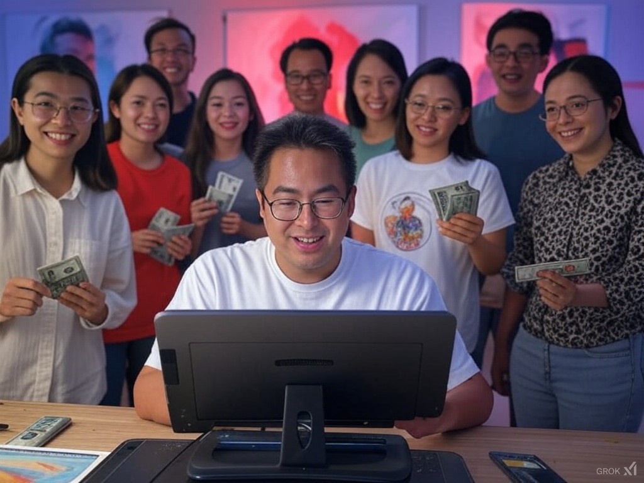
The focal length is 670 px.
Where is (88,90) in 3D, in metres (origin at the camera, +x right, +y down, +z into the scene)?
(-0.80, -0.52, 2.30)

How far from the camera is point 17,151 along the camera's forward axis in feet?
7.35

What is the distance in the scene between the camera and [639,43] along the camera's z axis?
504 cm

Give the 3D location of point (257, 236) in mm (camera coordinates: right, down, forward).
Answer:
(-299, -22, 3102)

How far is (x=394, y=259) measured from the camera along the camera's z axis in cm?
184

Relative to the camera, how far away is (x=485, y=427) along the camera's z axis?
1.69 metres

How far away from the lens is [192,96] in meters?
3.94

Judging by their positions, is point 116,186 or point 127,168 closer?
point 116,186

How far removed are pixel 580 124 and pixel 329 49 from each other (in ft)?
5.67

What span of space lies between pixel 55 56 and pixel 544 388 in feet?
6.59

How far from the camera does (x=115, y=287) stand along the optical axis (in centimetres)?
241

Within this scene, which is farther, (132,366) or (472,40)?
(472,40)

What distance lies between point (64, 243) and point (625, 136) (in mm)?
1951

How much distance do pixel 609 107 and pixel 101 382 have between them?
6.59ft

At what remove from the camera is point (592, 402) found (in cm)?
216

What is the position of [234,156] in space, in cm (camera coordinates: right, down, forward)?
(-42, -41, 321)

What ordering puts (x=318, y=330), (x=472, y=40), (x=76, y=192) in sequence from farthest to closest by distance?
(x=472, y=40) → (x=76, y=192) → (x=318, y=330)

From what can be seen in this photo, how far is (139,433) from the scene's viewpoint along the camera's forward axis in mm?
1625

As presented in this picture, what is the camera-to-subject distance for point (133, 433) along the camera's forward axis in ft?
5.32

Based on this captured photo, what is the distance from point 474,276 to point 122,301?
1.34m

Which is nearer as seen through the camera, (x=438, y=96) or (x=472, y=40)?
(x=438, y=96)

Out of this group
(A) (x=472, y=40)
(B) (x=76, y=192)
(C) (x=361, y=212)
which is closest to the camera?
(B) (x=76, y=192)

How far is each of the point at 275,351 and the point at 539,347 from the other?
1.39 metres
